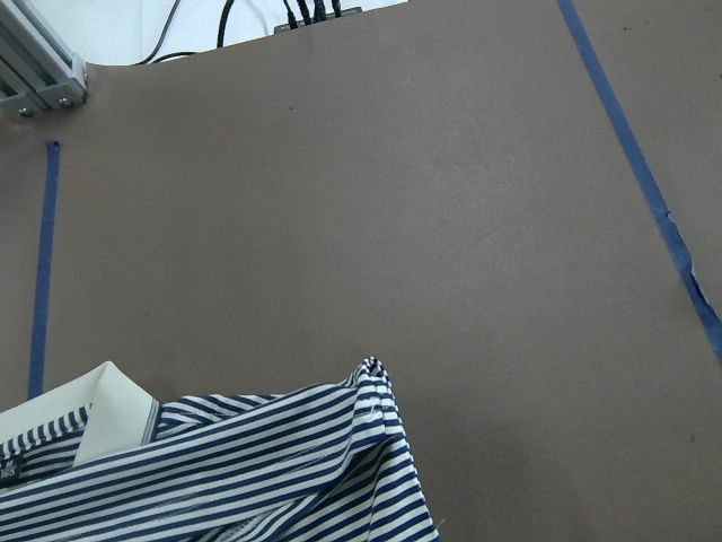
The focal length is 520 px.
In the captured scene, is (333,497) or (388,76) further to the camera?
(388,76)

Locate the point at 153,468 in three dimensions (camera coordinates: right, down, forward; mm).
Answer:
(-112, 107, 280)

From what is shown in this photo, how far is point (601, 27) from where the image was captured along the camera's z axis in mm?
375

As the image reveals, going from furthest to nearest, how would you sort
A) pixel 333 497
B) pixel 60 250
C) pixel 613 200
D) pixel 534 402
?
1. pixel 60 250
2. pixel 613 200
3. pixel 534 402
4. pixel 333 497

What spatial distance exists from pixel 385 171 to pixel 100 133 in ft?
0.734

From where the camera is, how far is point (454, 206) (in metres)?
0.335

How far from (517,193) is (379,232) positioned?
91 mm

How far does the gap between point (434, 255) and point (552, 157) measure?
4.05 inches

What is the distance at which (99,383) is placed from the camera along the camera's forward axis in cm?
29.9

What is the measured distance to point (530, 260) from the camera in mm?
314

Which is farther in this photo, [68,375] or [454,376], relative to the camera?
[68,375]

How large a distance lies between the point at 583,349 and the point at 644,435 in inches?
2.02

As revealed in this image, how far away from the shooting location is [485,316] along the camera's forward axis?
30.4cm

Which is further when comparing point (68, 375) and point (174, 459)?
point (68, 375)

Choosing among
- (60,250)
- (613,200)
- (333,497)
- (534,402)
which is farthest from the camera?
(60,250)

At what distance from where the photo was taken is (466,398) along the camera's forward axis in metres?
0.287

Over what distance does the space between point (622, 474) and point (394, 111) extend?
26.5 centimetres

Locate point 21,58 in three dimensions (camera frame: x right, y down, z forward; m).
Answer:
(-0.238, -0.148, 0.363)

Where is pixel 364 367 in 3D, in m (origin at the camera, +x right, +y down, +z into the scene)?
(0.001, 0.052, 0.276)

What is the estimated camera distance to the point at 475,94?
1.204 feet

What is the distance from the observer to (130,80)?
0.416m

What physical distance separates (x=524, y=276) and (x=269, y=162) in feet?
0.622

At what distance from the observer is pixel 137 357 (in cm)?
32.4
